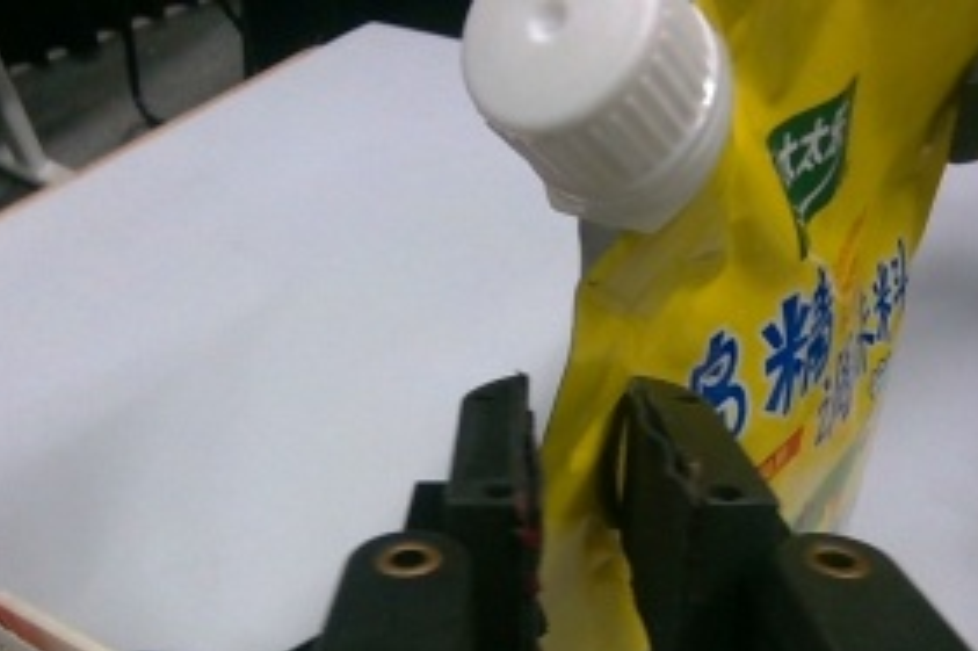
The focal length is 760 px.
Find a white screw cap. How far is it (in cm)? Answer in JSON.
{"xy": [603, 95], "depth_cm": 7.9}
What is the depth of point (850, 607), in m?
0.064
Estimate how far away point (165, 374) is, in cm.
30.8
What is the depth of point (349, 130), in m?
0.453
